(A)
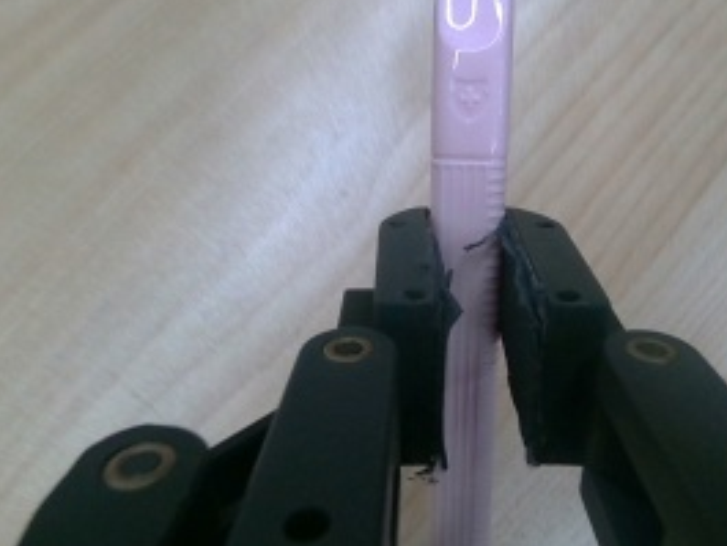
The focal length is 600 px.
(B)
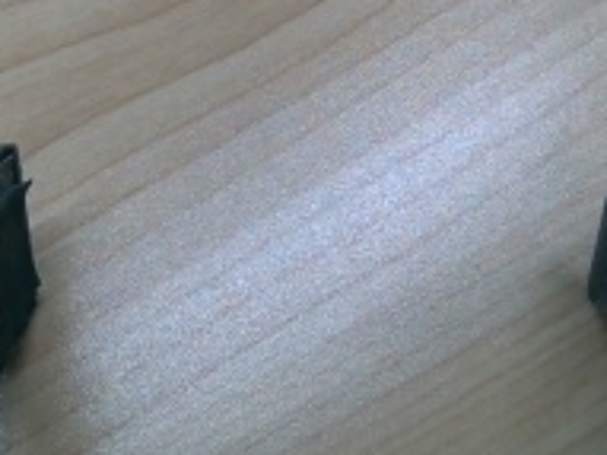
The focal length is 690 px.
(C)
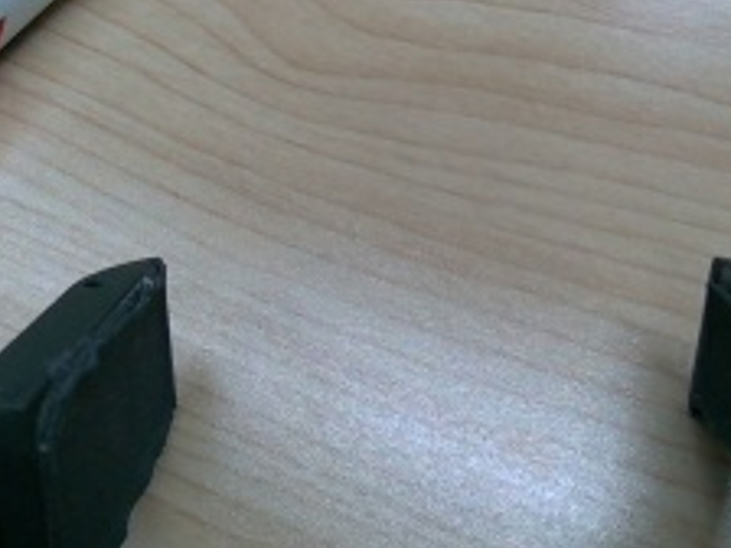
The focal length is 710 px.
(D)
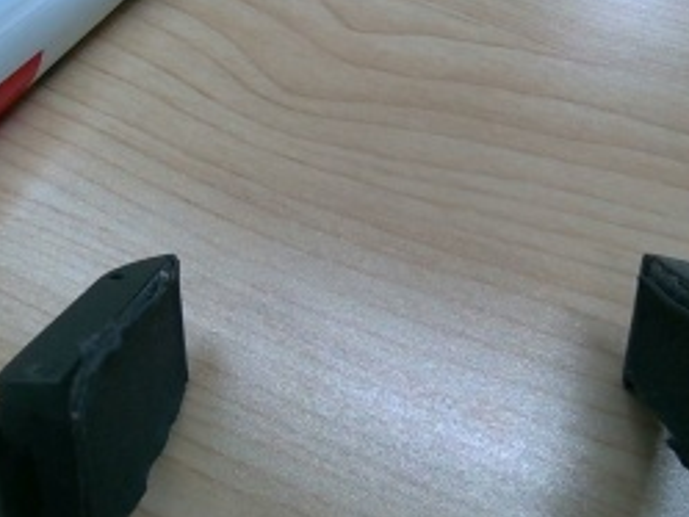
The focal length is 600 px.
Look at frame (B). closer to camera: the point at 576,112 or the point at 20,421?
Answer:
point at 20,421
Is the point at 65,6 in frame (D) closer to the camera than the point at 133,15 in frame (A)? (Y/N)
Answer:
Y
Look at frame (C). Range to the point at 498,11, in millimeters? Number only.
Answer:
143
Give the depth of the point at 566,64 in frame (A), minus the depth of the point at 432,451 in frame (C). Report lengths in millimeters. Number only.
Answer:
65
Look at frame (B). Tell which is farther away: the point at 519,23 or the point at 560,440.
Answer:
point at 519,23
